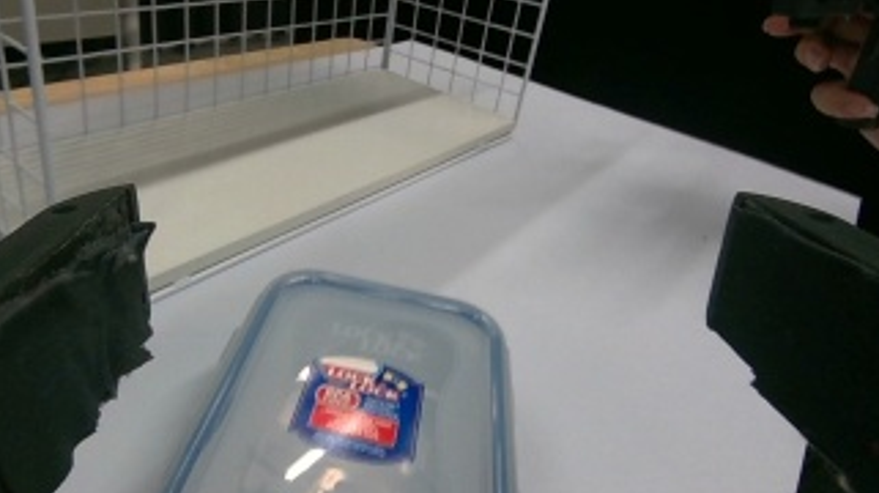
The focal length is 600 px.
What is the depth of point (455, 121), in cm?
52.2
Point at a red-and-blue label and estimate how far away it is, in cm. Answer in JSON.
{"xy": [357, 409], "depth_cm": 18.1}
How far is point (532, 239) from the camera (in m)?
0.390
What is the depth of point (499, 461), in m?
0.173
